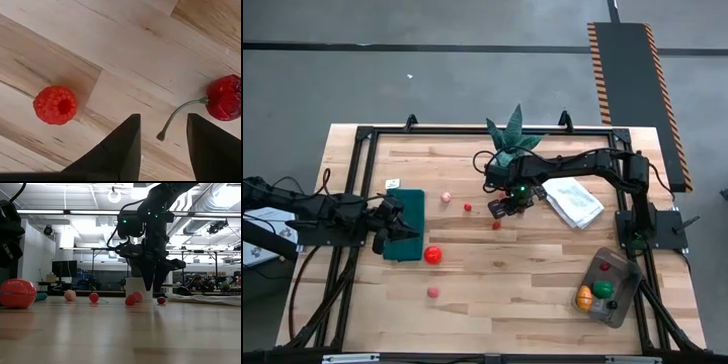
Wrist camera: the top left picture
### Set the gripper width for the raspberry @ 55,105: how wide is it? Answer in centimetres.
2.5 cm.

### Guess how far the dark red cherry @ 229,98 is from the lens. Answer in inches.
4.8 in.

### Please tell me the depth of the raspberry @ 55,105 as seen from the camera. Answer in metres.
0.129 m.

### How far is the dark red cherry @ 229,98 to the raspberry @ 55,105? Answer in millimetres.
93 mm.

